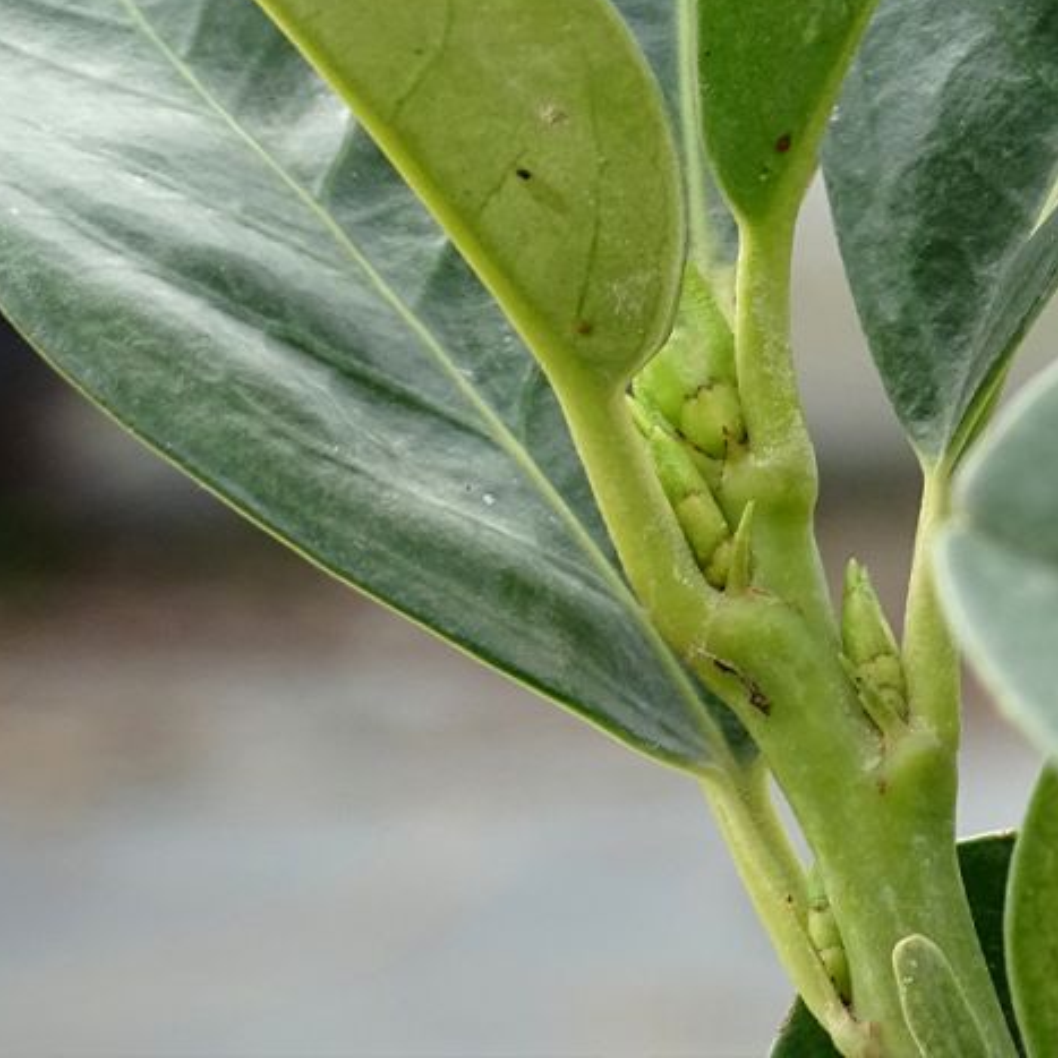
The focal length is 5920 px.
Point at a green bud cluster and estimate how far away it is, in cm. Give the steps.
Location: (698, 433)
Opposite edges: (683, 279), (719, 590)
Size in the image = sqrt((719 - 683)**2 + (590 - 279)**2) = 313 px
Physical size ~ 1.4 cm
Depth = focal length * physical size / size in the image = 5920 * 1.4 / 313 = 26.5 cm
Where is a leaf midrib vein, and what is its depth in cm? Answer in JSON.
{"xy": [329, 223], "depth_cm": 27.4}
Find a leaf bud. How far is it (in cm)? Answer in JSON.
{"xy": [873, 653], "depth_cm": 25.3}
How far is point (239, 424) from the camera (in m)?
0.255
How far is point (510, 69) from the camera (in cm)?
23.4
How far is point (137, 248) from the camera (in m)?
0.262
